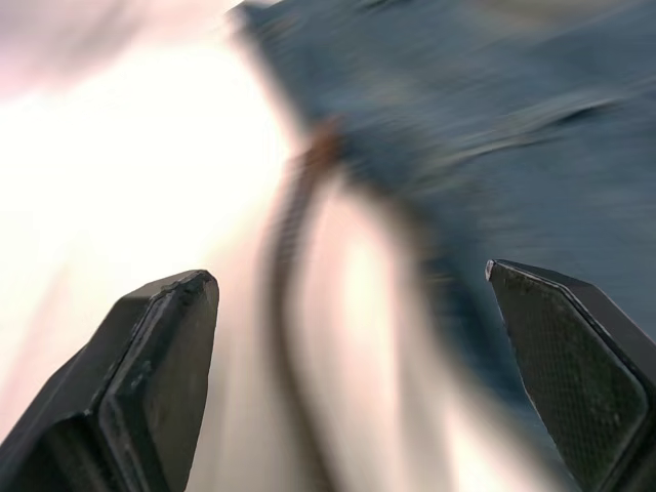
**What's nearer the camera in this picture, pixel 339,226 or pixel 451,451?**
pixel 451,451

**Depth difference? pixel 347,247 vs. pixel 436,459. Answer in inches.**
2

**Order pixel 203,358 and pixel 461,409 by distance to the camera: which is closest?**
pixel 203,358

